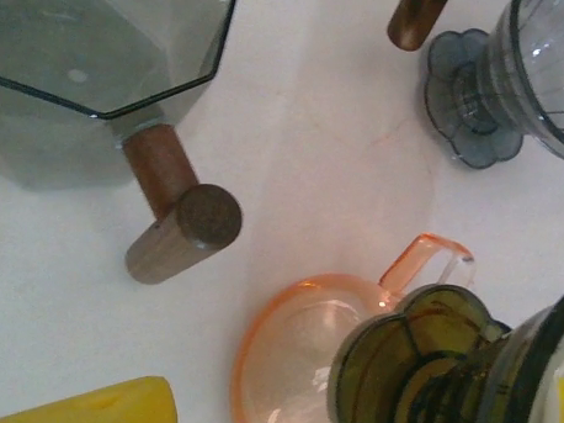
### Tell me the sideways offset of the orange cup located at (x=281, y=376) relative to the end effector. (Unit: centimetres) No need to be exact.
Probably 4 cm left.

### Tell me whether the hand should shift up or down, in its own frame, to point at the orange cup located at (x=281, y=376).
Move down.

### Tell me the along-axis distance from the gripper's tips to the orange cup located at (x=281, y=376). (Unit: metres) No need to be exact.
0.11 m.

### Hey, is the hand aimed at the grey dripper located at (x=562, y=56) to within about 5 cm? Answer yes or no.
no

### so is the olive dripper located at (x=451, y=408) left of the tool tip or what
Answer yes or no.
no

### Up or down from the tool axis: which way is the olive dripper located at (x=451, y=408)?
You'd move down.

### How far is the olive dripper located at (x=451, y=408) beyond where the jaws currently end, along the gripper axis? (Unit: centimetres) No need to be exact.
Approx. 3 cm.

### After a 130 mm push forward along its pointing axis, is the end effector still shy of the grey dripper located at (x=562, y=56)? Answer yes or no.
yes

